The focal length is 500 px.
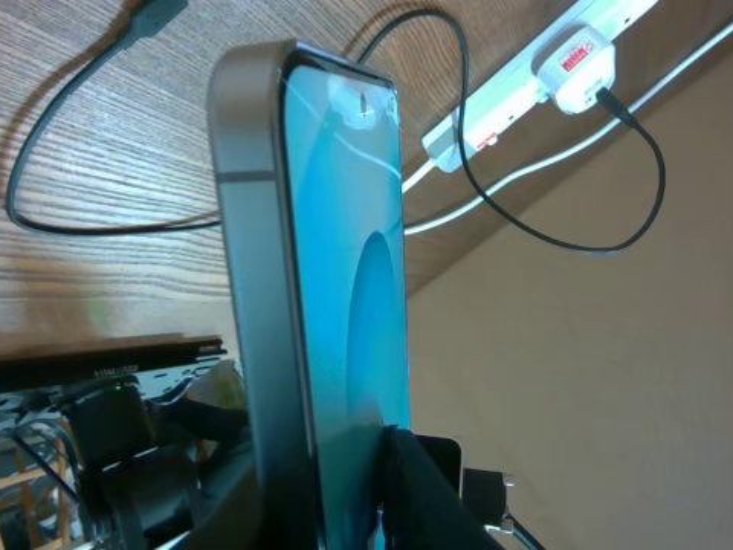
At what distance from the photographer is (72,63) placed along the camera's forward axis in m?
0.207

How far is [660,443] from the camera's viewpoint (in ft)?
2.310

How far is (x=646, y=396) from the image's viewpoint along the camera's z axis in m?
0.711

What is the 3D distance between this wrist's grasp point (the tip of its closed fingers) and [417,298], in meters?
0.779

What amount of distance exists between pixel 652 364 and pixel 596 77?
1.616ft

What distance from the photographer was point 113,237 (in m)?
0.316

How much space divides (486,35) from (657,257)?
0.501m

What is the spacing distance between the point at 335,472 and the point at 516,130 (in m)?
0.505

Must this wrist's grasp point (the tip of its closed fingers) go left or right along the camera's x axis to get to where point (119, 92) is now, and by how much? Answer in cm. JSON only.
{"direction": "left", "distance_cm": 11.4}

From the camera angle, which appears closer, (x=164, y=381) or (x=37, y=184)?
(x=37, y=184)

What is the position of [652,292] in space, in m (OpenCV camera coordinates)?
(0.403, 0.025, 0.708)

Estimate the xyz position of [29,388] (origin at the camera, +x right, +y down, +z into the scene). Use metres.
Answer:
(-0.259, 0.088, 0.368)

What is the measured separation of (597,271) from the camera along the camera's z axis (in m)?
0.740

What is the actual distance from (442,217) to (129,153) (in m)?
0.408

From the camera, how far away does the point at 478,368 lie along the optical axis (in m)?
0.821

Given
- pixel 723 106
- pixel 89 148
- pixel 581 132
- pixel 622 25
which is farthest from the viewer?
pixel 723 106

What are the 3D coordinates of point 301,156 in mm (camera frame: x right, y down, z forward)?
(-9, -16, 65)

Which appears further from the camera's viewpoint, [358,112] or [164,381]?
[164,381]

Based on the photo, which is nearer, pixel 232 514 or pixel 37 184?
pixel 232 514

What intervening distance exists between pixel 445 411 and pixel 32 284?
679 mm

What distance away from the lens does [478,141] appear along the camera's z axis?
43.2 centimetres

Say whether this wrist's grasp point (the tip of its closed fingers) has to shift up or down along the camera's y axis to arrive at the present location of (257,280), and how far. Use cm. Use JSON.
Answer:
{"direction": "up", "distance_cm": 3.3}

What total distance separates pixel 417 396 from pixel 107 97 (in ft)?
2.426

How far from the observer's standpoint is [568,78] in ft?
1.189

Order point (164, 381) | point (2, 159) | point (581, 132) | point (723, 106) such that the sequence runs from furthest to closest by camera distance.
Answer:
1. point (723, 106)
2. point (581, 132)
3. point (164, 381)
4. point (2, 159)

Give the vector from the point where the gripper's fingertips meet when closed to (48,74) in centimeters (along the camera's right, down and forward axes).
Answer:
(-13.2, -12.0, 11.0)

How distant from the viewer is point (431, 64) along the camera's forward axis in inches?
13.56
